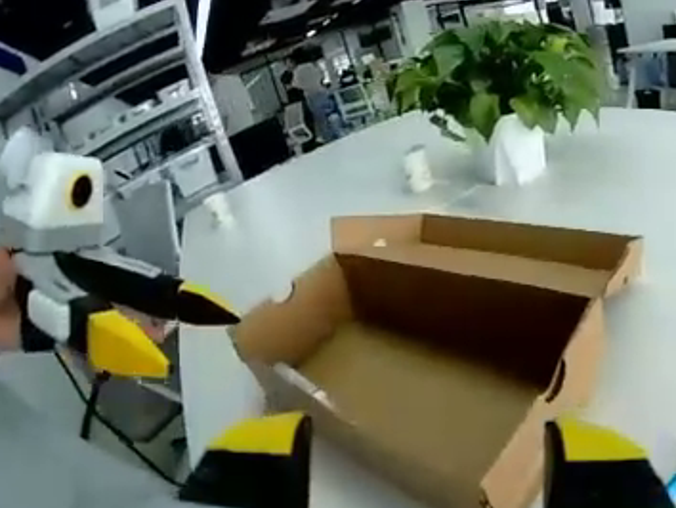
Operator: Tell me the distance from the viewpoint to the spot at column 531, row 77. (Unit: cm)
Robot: 53.8 centimeters
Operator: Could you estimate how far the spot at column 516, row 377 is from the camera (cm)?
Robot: 30.1 centimeters
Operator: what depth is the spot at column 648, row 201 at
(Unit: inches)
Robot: 17.3 inches
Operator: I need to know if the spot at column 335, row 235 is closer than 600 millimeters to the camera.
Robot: Yes
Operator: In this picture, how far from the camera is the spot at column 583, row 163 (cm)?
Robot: 63.3 centimeters
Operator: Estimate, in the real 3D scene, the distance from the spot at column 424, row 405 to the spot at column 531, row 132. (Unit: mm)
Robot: 527 millimeters
